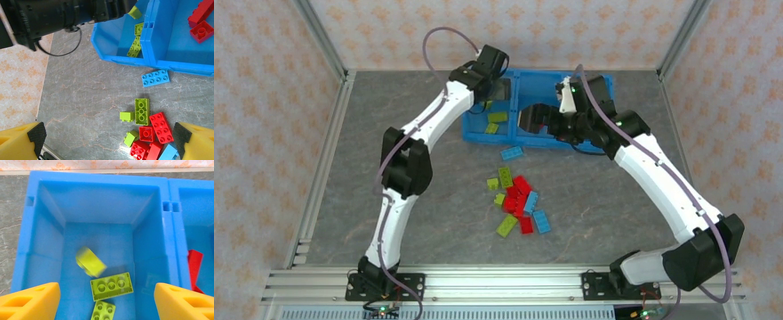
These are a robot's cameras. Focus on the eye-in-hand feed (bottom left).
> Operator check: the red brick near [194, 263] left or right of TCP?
Right
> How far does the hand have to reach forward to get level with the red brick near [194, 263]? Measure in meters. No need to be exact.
~0.10 metres
